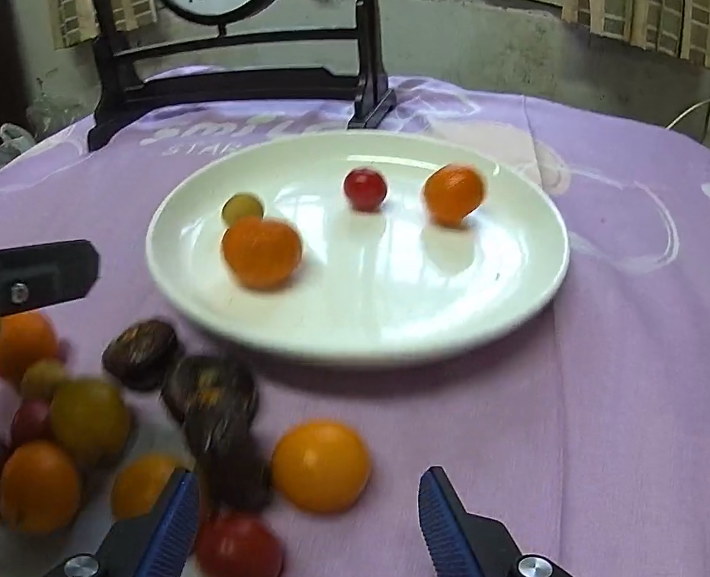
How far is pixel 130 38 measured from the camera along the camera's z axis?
1.119m

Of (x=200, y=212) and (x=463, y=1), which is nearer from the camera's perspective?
(x=200, y=212)

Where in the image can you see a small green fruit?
(242,209)

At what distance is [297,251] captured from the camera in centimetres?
25.3

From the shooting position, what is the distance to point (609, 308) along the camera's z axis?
0.813 ft

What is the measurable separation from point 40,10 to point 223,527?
5.588ft

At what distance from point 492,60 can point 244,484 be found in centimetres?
107.5

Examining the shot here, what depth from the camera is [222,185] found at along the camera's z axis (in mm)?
336

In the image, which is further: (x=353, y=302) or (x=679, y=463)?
(x=353, y=302)

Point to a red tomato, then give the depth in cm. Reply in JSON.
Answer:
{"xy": [366, 190], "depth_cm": 31.5}

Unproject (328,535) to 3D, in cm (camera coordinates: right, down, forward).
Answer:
(-0.9, 9.2, 15.8)

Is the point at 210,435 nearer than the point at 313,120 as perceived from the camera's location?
Yes

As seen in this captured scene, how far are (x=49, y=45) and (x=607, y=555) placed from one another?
177.4cm

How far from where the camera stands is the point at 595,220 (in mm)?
320

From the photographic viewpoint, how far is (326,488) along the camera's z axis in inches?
5.98

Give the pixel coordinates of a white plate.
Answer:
(499, 303)

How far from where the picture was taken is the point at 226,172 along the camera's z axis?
341 mm

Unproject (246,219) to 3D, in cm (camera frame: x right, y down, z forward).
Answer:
(-5.9, -3.9, 25.5)

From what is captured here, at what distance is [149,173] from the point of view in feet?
1.337

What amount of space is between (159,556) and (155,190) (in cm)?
36.1
